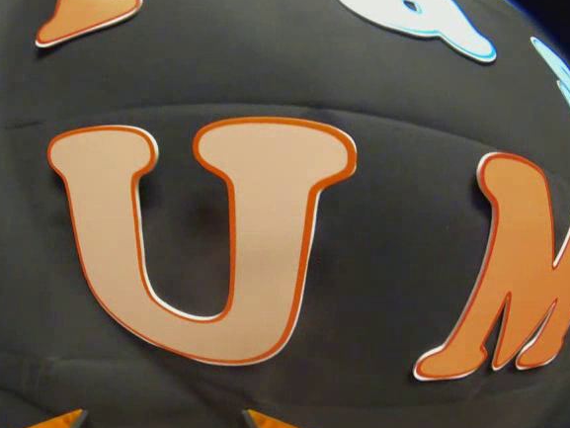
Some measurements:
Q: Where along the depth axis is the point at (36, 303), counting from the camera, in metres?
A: 0.329 m.
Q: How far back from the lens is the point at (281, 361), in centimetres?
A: 34.7 cm.
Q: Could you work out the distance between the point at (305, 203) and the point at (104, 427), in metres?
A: 0.561 m.
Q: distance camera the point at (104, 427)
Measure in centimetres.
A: 38.2 cm.
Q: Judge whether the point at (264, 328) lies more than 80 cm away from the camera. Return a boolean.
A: False
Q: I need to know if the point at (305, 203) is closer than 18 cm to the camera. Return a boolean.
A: False
